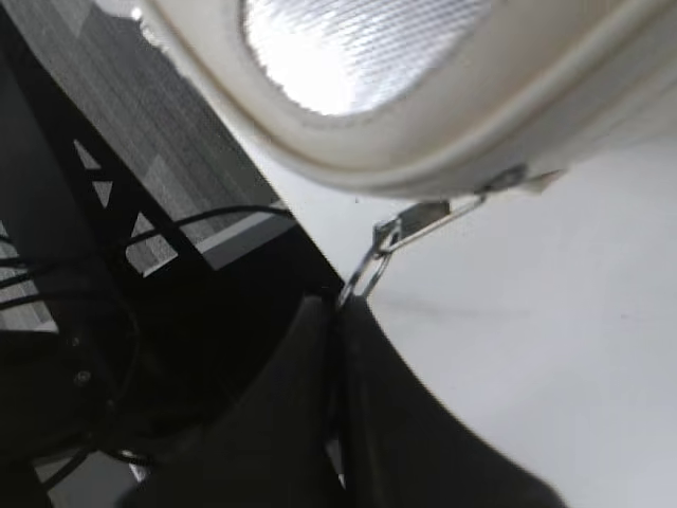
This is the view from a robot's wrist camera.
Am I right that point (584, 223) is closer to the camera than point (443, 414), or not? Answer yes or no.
no
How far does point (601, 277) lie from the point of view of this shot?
~0.200 m
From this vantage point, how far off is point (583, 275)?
~0.204 m
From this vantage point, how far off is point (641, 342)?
~0.196 m
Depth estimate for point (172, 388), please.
~0.390 m
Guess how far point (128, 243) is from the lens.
~0.472 m
